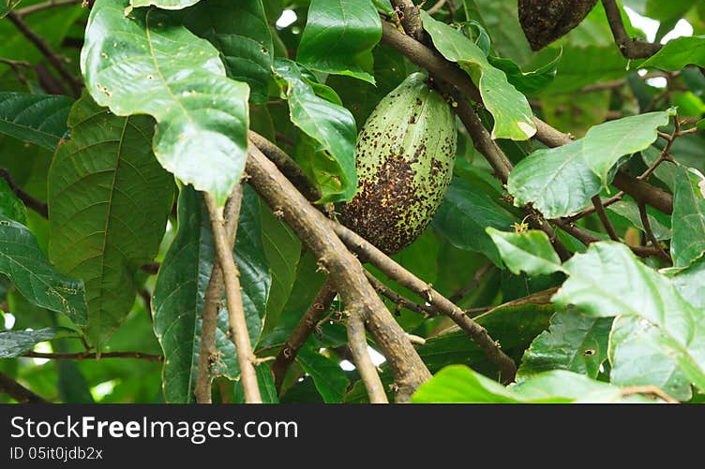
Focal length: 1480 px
Between the brown branch near 338,270 and the green leaf near 105,210, the one more in the foreground is the brown branch.
Comparing the green cocoa pod near 402,165 with the tree branch near 233,302, the nearer to the camera is the tree branch.
The thin twig near 214,304 has a depth from the camera of 4 feet.
